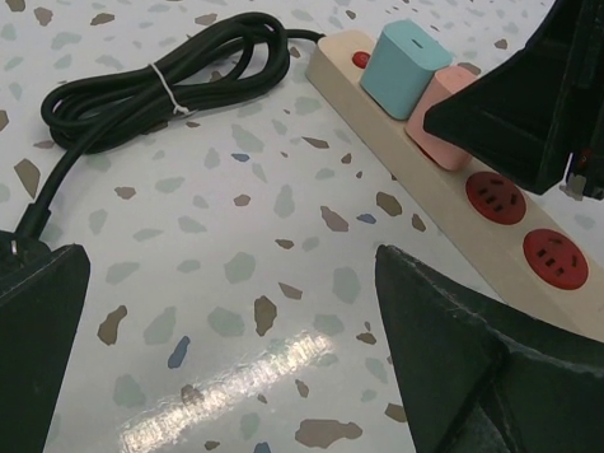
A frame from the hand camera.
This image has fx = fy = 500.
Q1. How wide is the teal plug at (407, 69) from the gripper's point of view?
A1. About 1.5 in.

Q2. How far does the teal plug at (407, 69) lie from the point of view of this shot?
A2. About 11.2 in.

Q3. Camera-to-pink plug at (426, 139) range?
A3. About 11.3 in.

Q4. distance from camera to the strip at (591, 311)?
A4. About 10.1 in.

